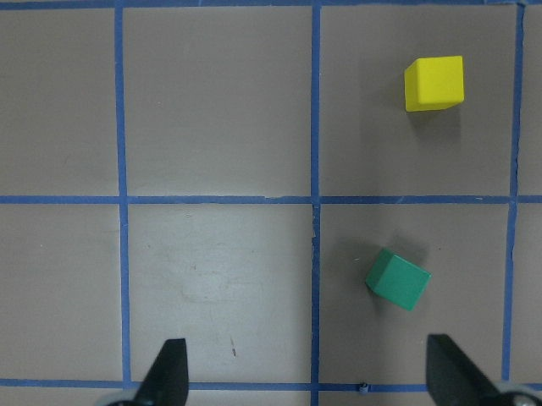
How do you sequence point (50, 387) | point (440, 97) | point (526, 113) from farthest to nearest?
point (50, 387), point (526, 113), point (440, 97)

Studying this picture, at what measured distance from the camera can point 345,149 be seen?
0.480 m

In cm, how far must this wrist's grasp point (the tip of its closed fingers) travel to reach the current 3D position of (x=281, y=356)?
36.4

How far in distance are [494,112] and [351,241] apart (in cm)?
23.3

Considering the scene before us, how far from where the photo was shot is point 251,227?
48.8 centimetres

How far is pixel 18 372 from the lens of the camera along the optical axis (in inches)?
19.90

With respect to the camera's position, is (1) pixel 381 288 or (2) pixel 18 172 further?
(2) pixel 18 172

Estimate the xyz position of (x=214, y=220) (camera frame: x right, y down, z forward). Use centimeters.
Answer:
(-7.3, 2.0, 48.8)

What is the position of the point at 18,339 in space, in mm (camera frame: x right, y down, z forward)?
(-328, 174, 503)

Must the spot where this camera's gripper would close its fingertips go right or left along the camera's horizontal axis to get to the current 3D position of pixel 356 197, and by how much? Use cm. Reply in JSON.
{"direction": "right", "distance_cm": 8.9}

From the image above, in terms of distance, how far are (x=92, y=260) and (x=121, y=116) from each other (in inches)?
7.23

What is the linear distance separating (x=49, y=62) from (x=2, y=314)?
0.325 meters

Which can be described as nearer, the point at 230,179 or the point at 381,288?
the point at 381,288

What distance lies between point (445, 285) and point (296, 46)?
346 mm

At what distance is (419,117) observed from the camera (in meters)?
0.476

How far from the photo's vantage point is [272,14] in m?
0.471

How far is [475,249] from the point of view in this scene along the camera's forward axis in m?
0.485

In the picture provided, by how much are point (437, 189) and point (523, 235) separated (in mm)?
122

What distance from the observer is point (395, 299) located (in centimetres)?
43.8

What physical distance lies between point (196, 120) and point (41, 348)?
35.4 centimetres

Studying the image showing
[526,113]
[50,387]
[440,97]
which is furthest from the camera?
[50,387]

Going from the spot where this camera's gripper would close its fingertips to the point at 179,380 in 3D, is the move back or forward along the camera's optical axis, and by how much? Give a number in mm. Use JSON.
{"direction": "back", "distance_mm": 27}

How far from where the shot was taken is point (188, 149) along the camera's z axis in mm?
483

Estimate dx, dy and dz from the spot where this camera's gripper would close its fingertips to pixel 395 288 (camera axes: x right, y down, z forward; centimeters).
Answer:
(12.3, 3.5, 27.7)

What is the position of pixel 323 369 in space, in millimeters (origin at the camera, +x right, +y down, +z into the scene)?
(64, 209, 498)

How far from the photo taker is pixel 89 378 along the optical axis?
0.504 m
